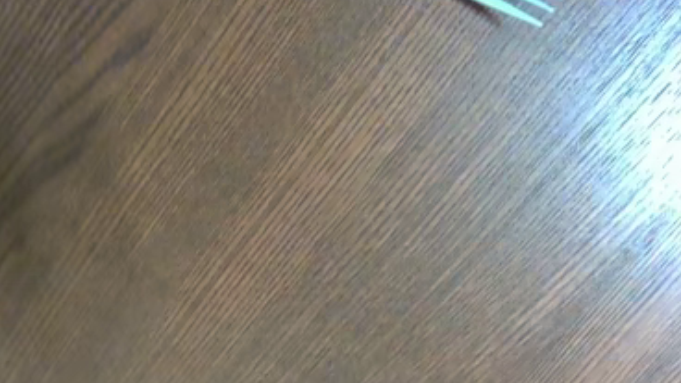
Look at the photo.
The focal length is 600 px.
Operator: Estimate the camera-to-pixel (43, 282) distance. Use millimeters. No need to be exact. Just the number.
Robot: 234
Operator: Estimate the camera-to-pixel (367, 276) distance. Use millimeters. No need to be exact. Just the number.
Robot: 243
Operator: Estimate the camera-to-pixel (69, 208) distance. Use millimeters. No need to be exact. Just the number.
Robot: 229
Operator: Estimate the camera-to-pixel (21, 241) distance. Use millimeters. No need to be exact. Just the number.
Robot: 230
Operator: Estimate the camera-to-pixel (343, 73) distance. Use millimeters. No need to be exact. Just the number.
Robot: 225
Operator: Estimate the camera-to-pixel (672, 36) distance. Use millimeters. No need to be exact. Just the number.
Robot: 231
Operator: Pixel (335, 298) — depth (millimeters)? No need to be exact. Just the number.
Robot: 244
